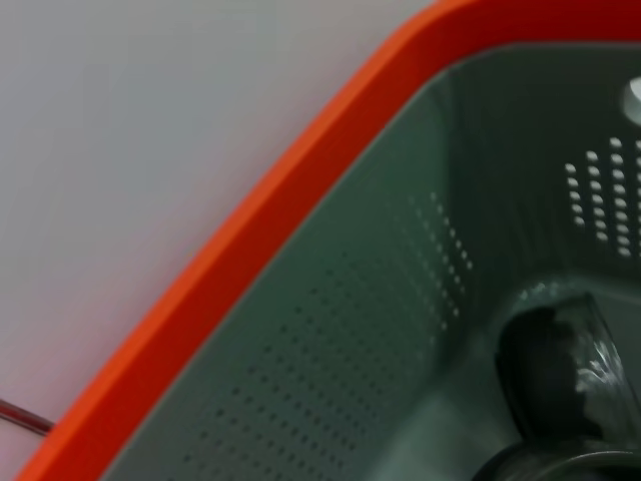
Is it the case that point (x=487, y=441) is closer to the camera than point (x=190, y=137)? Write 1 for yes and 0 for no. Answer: 0
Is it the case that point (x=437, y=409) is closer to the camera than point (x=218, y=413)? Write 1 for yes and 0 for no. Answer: 0
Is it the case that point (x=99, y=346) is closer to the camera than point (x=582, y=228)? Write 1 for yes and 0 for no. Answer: 1
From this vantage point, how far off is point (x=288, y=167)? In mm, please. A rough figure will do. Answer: 218 millimetres.
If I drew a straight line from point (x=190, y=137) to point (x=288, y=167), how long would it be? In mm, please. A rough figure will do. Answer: I get 36 millimetres.
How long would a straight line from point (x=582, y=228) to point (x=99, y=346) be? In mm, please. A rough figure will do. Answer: 232 millimetres or so.
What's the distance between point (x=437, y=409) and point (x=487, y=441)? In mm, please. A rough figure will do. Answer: That's roughly 31 millimetres.
